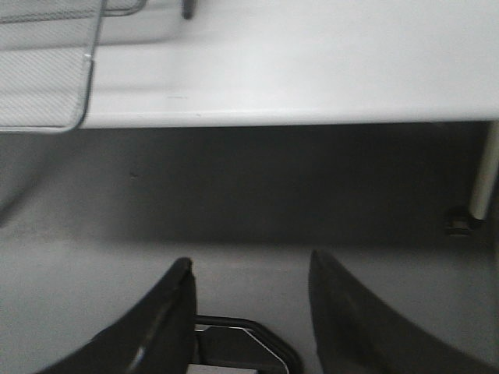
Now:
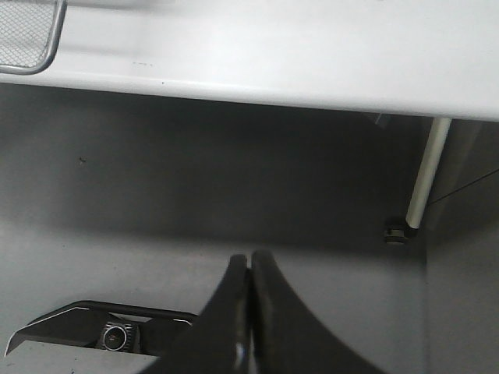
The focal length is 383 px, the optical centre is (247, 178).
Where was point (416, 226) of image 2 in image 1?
[481, 217]
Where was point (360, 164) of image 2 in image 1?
[412, 153]
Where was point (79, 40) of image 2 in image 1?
[111, 81]
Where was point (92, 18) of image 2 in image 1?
[124, 56]
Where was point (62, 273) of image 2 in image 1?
[124, 286]
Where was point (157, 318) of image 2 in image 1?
[213, 326]
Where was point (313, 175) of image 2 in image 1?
[362, 170]
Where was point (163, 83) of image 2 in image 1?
[199, 115]
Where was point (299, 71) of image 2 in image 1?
[339, 86]
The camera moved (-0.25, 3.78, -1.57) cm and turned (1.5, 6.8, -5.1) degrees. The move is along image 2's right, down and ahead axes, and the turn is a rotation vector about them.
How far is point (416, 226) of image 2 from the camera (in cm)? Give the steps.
In image 1: (481, 217)
Lens distortion: small
Corrected for the turn = (481, 217) rotated by (-1.5, -6.8, 5.1) degrees = (419, 242)
Parallax in y = 242 - 226 = 16 px
Pixels from centre = 242 - 178 = 64 px
Depth = (focal length * move down - pixels from centre * move ahead) / parallax = (383 * 3.78 - 64 * (-1.57)) / 16 = (1447.74 - (-100.48)) / 16 = 1548.22 / 16 = 96.8 cm
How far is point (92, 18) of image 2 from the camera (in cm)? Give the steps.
In image 1: (124, 56)
Lens distortion: small
Corrected for the turn = (124, 56) rotated by (-1.5, -6.8, 5.1) degrees = (85, 49)
Parallax in y = 49 - 18 = 31 px
Pixels from centre = 49 - 178 = -129 px
Depth = (focal length * move down - pixels from centre * move ahead) / parallax = (383 * 3.78 - (-129) * (-1.57)) / 31 = (1447.74 - 202.53) / 31 = 1245.21 / 31 = 40.2 cm
